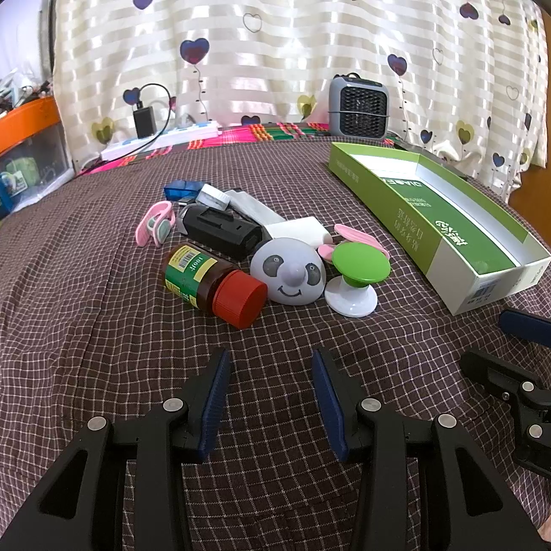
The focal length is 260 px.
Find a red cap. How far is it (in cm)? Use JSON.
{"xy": [240, 295], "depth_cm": 12.4}
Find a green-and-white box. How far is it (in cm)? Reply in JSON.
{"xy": [478, 257], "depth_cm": 17.6}
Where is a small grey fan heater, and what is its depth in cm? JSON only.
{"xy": [358, 102], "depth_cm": 36.0}
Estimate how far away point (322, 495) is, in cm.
7.8
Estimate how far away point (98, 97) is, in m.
0.382
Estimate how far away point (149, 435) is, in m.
0.060
